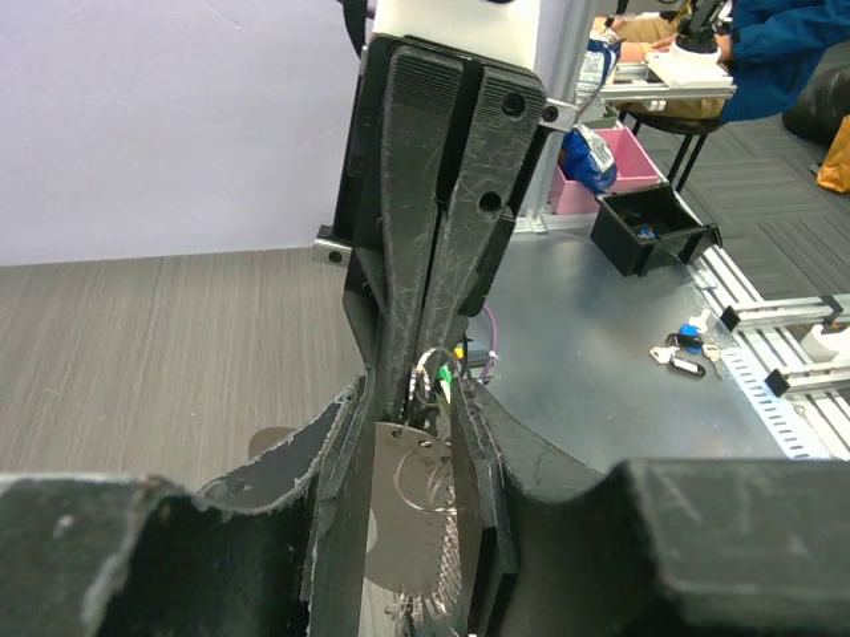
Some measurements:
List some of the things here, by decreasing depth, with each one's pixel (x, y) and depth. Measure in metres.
black bag: [818, 114], 2.655 m
black stool: [688, 128], 1.405 m
pink plastic bin: [635, 170], 0.894 m
black plastic bin: [640, 231], 0.844 m
blue plastic bag: [600, 59], 0.786 m

